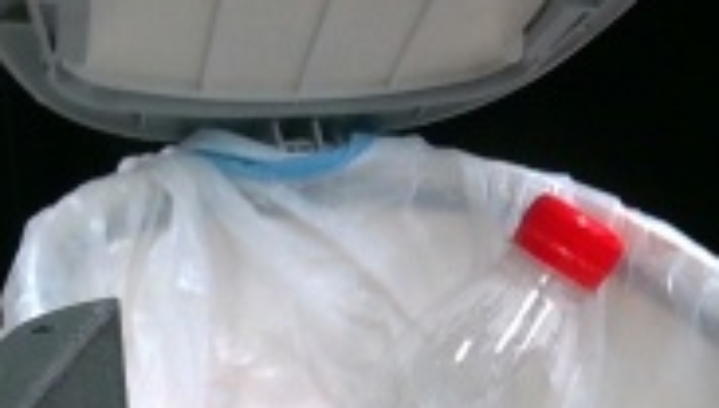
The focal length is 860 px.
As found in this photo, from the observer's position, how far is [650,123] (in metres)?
0.649

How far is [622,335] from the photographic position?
272 millimetres

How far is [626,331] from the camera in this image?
0.271 meters

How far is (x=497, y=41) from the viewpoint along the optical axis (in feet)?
1.000

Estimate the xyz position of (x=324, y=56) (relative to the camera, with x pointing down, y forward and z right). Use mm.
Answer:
(-48, 287, -12)

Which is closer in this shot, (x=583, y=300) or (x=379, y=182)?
(x=583, y=300)

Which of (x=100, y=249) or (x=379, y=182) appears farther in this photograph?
(x=379, y=182)

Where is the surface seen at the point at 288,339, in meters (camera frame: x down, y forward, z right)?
(0.047, 0.291, -0.024)

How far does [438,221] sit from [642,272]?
7.1 cm

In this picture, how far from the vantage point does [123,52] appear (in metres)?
0.260

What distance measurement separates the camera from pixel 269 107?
0.972ft

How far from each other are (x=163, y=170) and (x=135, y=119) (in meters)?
0.021

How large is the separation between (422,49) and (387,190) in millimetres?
49

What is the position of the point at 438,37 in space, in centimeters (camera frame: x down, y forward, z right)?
(-5.5, 29.5, 2.6)

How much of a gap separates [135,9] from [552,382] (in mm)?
172

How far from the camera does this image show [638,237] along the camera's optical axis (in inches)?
10.67

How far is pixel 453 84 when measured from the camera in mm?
316

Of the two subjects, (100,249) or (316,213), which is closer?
(100,249)

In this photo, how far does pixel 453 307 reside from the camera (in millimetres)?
288

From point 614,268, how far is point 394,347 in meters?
0.078

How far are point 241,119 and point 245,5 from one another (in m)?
0.053
